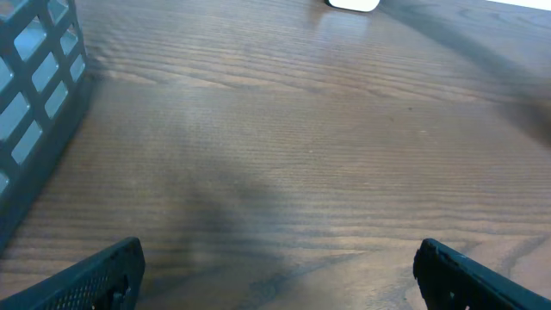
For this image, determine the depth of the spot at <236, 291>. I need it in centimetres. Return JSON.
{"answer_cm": 18.6}

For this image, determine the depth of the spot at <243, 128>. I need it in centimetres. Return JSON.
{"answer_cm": 26.9}

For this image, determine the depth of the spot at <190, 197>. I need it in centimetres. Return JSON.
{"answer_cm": 21.8}

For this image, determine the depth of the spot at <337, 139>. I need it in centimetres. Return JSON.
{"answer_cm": 28.4}

